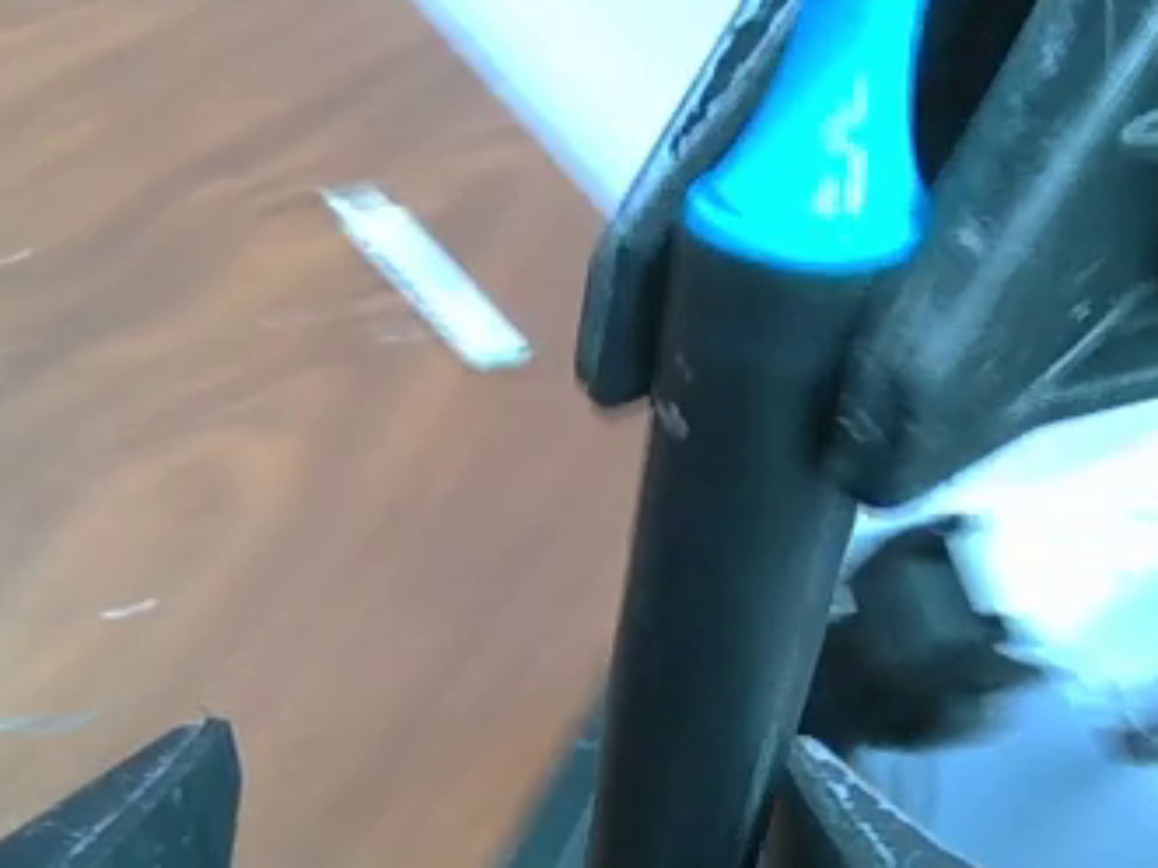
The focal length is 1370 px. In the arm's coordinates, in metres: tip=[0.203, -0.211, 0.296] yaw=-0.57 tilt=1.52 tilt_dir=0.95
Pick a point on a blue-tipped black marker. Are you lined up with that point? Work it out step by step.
Blue-tipped black marker: pixel (806, 215)
Where the gripper would land, going straight down: (492, 751)
Gap right in the image ≈ -0.025 m (as if seen from straight overhead; perspective puts the point's pixel right of the landing spot)
Gap up in the image ≈ 0.003 m
Image right, in the arm's axes = (cos(yaw), sin(yaw)) = (cos(-0.57), sin(-0.57)) = (0.842, -0.540)
Image up, in the arm's axes = (-sin(yaw), cos(yaw)) = (0.540, 0.842)
Move = gap right × image right + gap up × image up = -0.025 × (0.842, -0.540) + 0.003 × (0.540, 0.842) = (-0.019, 0.016) m
Target = tip + move = (0.203, -0.211) + (-0.019, 0.016) = (0.184, -0.195) m
Length of the move = √((-0.019)² + 0.016²) = 0.025 m
Lined up (within 0.02 m)? 0.025 ≥ 0.02, so no
